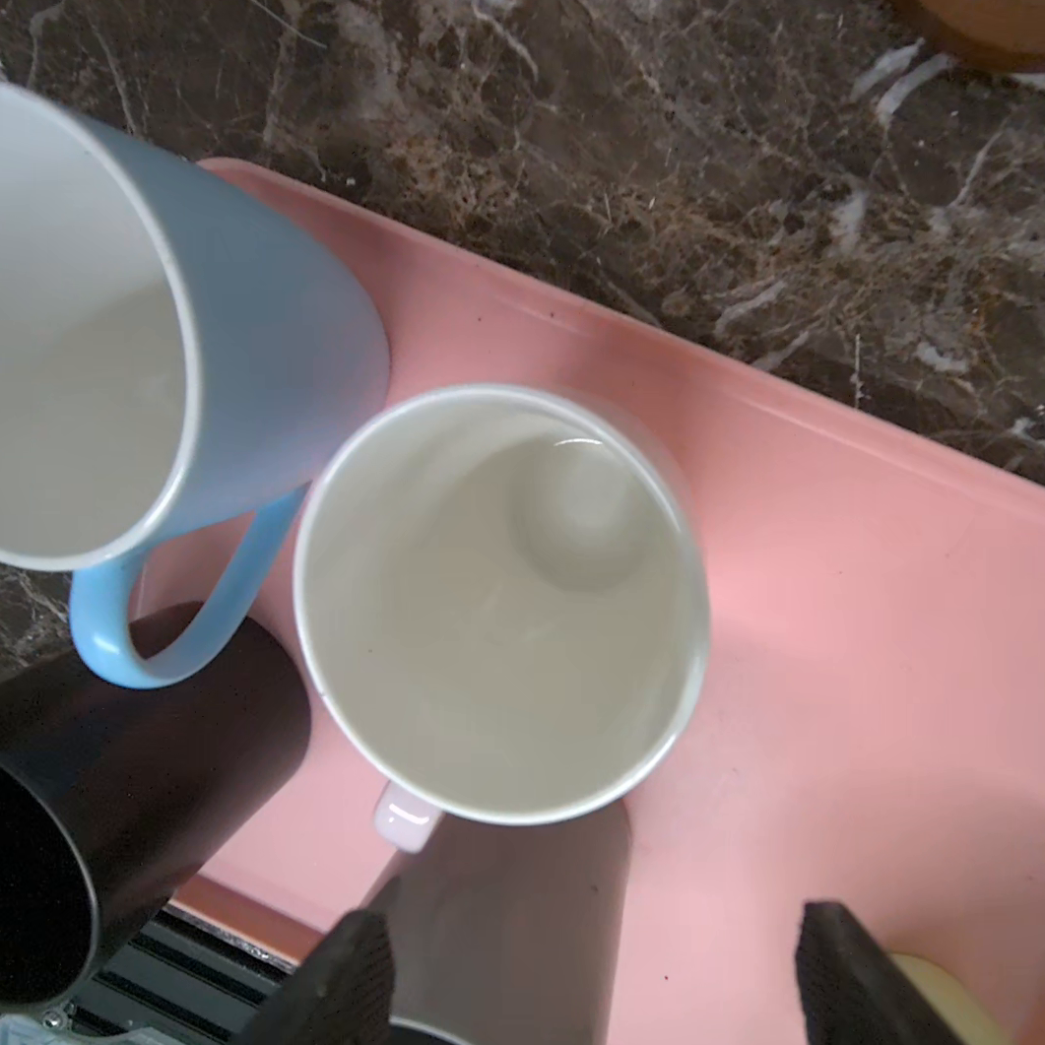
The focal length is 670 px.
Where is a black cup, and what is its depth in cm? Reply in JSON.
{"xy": [2, 868], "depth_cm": 20.6}
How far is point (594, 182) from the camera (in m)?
0.20
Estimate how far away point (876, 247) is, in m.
0.19
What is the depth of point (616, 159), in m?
0.20
